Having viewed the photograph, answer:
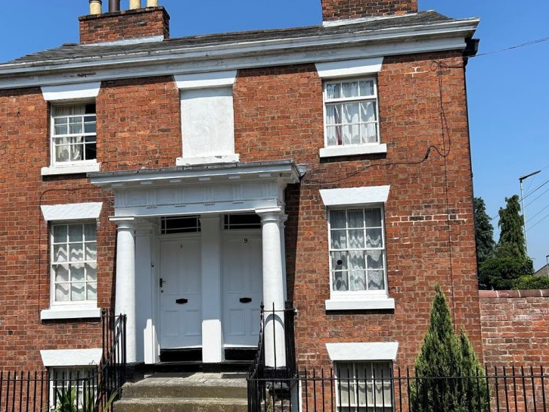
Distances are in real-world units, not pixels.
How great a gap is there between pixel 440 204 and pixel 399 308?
1931 mm

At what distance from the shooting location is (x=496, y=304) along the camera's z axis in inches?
380

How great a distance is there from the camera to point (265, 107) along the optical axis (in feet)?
35.1

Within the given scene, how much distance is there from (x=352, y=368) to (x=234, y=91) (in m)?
5.48

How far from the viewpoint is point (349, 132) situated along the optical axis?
1065 cm

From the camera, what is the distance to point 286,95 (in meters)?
10.7

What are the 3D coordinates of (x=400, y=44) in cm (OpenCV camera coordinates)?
(224, -287, 1041)

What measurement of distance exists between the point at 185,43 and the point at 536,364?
8.82m

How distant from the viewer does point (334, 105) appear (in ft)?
35.2

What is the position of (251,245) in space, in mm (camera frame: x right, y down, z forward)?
(-436, 735, 10801)

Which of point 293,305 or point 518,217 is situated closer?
point 293,305

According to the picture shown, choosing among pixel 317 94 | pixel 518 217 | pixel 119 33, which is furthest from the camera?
pixel 518 217

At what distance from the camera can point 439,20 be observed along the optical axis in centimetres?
1052

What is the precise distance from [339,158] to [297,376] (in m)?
3.91

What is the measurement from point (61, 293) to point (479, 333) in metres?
7.61

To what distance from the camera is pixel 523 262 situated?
3160 cm

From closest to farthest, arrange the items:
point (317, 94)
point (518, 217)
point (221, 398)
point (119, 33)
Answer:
point (221, 398) < point (317, 94) < point (119, 33) < point (518, 217)

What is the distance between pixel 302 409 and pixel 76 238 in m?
5.31

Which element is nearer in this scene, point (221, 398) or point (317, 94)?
point (221, 398)

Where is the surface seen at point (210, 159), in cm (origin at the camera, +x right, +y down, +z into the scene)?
(-119, -86, 1066)

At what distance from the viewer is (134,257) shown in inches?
408

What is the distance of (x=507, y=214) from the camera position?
4480cm
